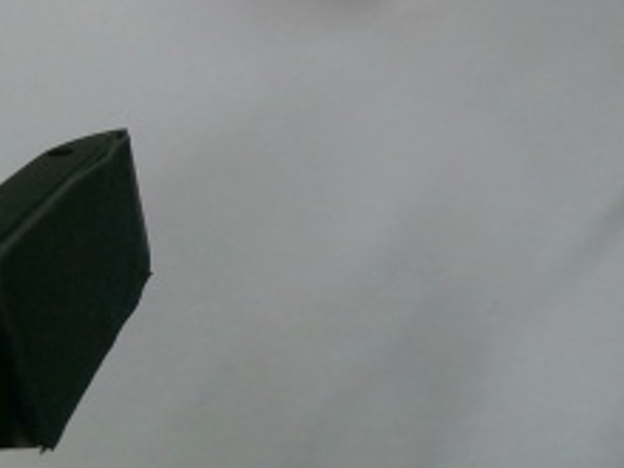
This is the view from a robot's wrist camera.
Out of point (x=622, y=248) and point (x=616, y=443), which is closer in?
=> point (x=616, y=443)
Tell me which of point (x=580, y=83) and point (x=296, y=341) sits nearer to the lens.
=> point (x=296, y=341)
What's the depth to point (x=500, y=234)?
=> 19.3 centimetres
